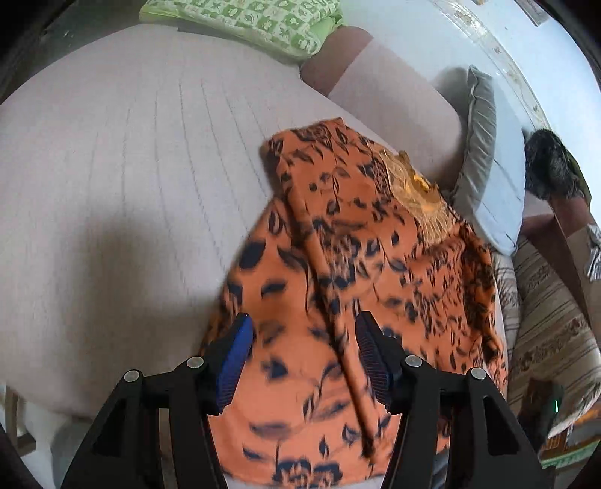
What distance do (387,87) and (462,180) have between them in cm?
30.8

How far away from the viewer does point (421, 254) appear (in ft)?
0.985

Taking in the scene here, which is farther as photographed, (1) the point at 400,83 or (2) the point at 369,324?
(1) the point at 400,83

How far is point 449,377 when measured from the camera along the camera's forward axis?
0.065m

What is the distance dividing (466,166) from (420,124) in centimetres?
17.0

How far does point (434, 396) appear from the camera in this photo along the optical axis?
0.054 m

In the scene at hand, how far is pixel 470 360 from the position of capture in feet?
0.906

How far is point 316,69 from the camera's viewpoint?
1.382 ft

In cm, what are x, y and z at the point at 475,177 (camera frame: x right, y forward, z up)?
(44.7, 45.0, 18.8)

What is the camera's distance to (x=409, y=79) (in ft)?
1.330

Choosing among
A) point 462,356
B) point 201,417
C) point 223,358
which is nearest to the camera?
point 201,417

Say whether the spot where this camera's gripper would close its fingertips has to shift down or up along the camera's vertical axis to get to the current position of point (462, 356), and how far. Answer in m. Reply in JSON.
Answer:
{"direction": "down", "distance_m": 0.130}

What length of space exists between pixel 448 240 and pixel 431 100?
36.3 cm

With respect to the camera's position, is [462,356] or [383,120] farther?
[383,120]

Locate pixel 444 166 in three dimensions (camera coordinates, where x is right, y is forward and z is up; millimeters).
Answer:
(398, 527, 236)

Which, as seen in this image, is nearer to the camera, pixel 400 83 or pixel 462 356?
pixel 462 356

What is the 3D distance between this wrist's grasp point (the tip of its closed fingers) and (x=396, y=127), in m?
0.548

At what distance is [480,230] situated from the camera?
480mm

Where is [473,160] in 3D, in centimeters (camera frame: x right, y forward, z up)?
(45.7, 45.6, 24.0)

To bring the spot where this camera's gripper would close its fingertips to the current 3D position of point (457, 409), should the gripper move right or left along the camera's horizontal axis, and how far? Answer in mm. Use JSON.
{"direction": "right", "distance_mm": 57}

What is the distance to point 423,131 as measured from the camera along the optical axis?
47.9 cm

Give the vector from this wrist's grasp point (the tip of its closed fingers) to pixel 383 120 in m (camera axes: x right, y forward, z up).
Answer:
(0.203, 0.349, 0.355)

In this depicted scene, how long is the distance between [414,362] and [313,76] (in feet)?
1.891

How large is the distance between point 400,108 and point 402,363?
0.580 metres

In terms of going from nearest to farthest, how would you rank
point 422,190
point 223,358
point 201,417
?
point 201,417
point 223,358
point 422,190

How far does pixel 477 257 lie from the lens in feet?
1.285
